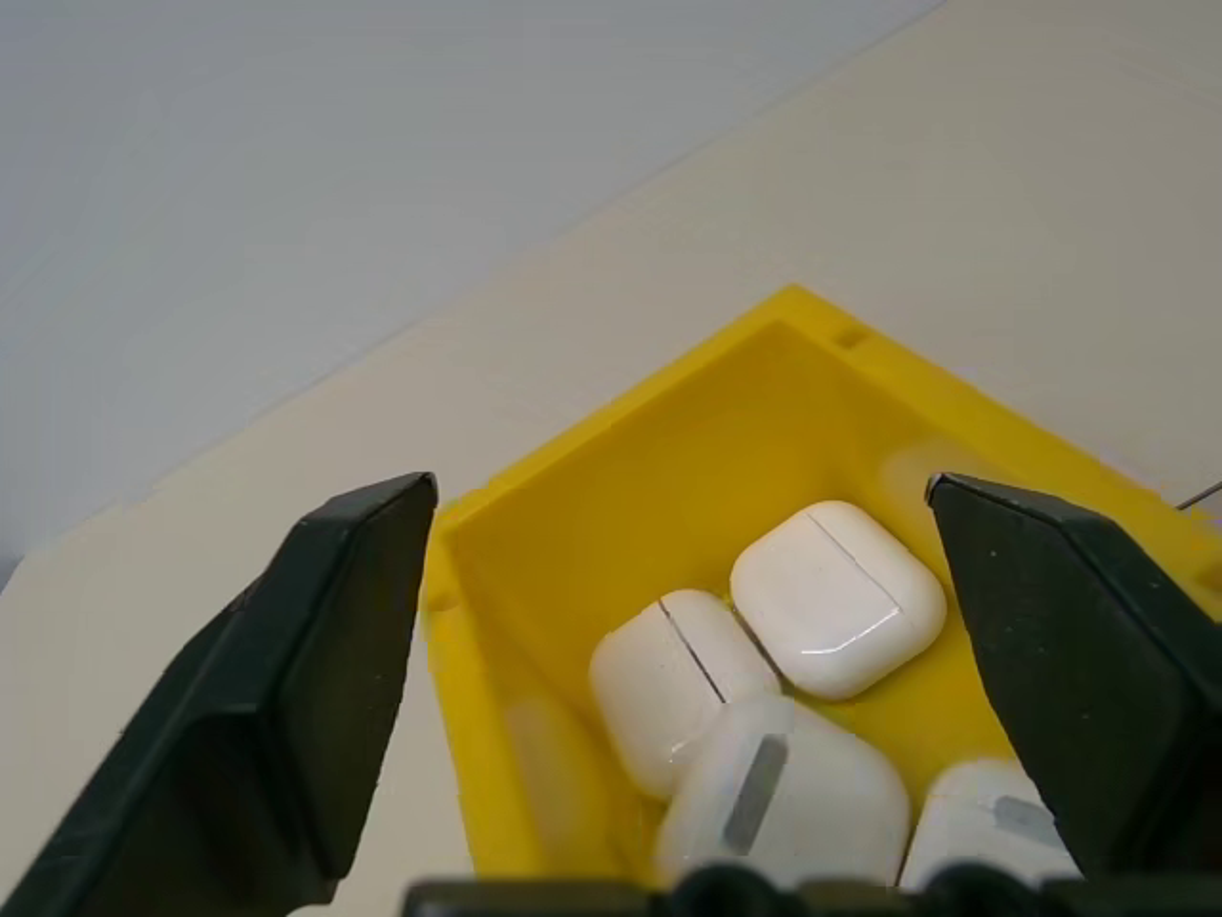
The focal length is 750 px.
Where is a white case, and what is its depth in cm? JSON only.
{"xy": [837, 600], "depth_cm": 19.0}
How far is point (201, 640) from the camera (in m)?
0.06
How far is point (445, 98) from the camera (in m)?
0.42
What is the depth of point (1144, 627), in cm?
6.3
